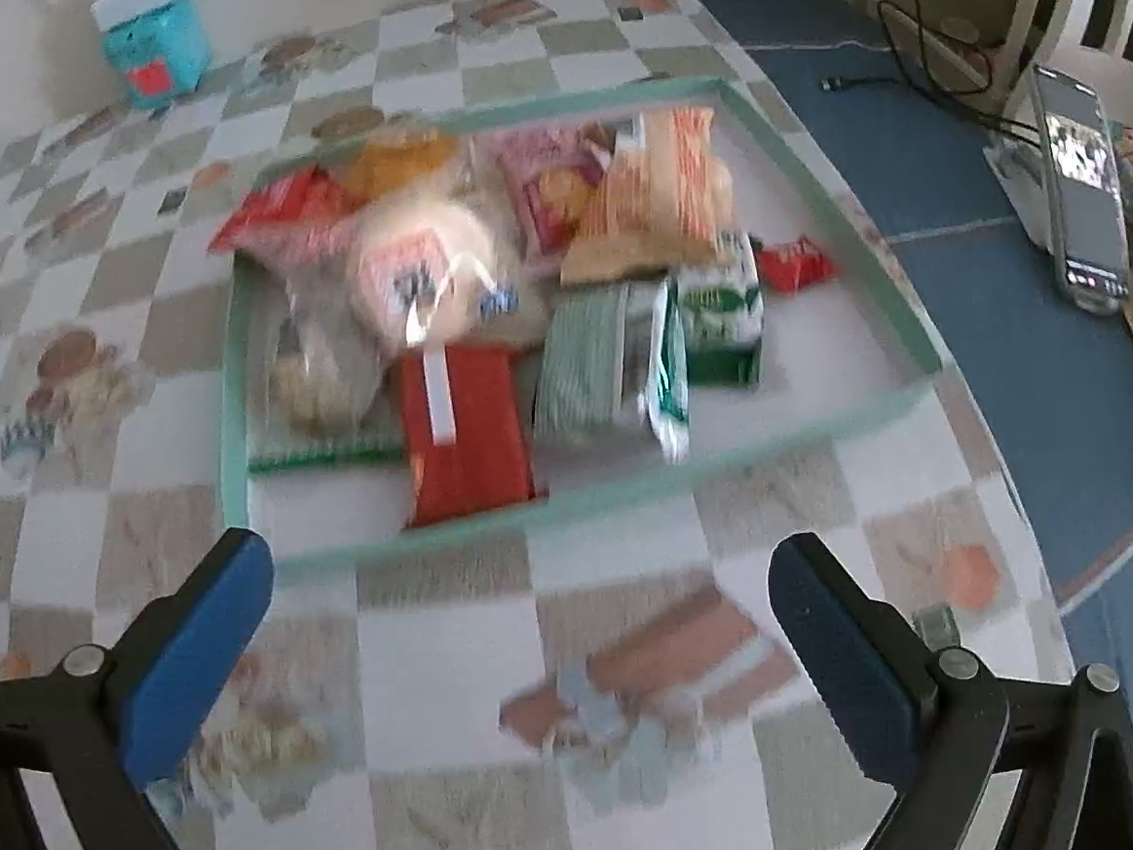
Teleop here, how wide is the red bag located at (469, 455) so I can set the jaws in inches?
1.6 inches.

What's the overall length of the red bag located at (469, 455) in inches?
2.4 inches.

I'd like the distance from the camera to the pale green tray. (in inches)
10.1 inches.

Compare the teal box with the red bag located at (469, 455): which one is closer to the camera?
The red bag.

